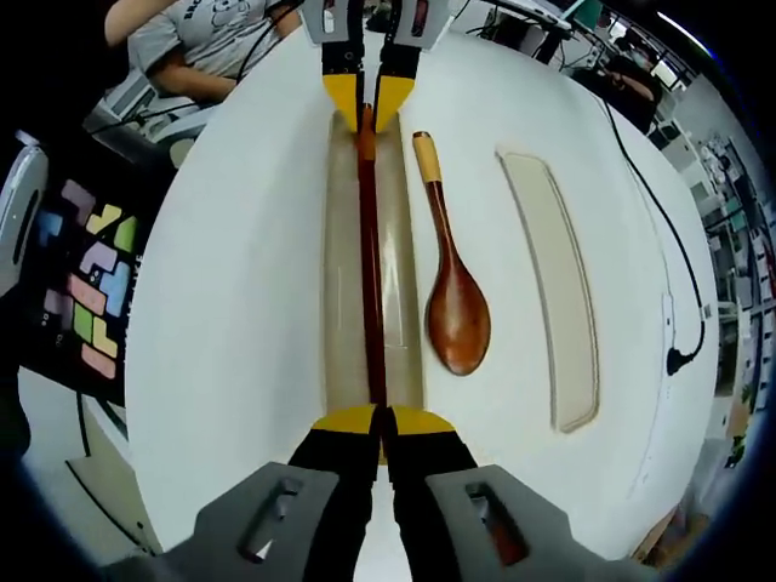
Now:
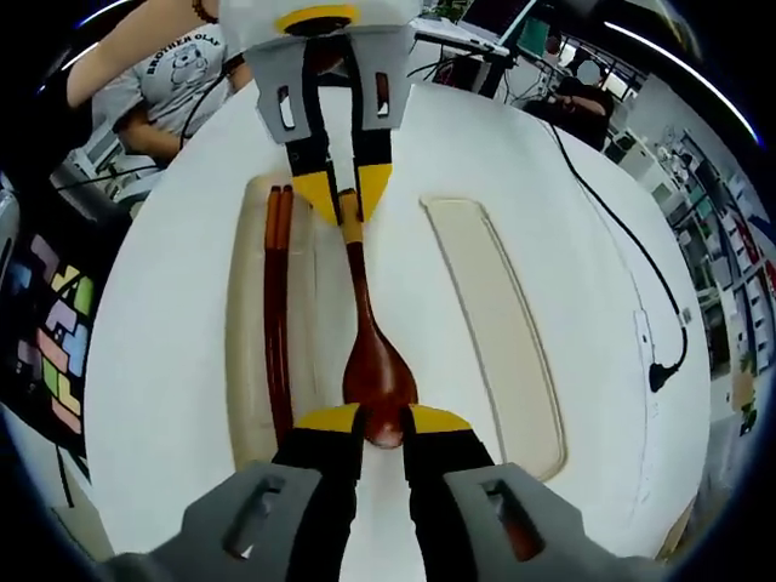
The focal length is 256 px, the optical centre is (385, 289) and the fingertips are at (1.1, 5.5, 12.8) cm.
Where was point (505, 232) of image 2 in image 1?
[566, 194]
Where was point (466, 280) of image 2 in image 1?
[536, 232]
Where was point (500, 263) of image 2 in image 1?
[562, 221]
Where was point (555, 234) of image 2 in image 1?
[605, 203]
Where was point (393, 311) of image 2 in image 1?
[473, 252]
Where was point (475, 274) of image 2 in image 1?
[543, 228]
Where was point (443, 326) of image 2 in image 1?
[515, 271]
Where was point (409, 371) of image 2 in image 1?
[485, 308]
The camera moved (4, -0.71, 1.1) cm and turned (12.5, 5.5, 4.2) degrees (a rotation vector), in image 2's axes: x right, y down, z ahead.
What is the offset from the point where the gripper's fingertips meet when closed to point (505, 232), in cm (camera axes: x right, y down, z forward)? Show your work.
Match in image 1: (566, 194)
Lens distortion: too large to triangulate
Depth by eye ≈ 20.3 cm
Right of the camera ≈ 10.5 cm
Down from the camera ≈ -5.0 cm
From the fingertips = (right, down, depth) - fingertips = (10.5, -5.0, 20.3) - (1.1, 5.5, 12.8) = (9.4, -10.5, 7.5) cm
Would the fingertips close on that exact spot? no
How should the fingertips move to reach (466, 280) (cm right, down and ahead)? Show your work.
Match in image 1: (536, 232)
Lens distortion: too large to triangulate
Depth by eye ≈ 17.5 cm
Right of the camera ≈ 5.7 cm
Down from the camera ≈ -0.6 cm
From the fingertips = (right, down, depth) - fingertips = (5.7, -0.6, 17.5) - (1.1, 5.5, 12.8) = (4.6, -6.1, 4.7) cm
Would the fingertips close on that exact spot? no
